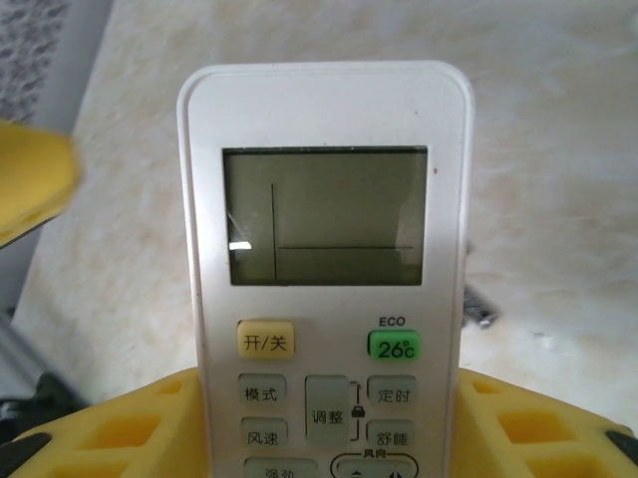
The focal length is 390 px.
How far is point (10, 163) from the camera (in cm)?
12.0
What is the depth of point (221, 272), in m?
0.08
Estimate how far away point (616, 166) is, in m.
0.20
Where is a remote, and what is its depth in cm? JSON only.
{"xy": [324, 199], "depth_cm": 7.5}
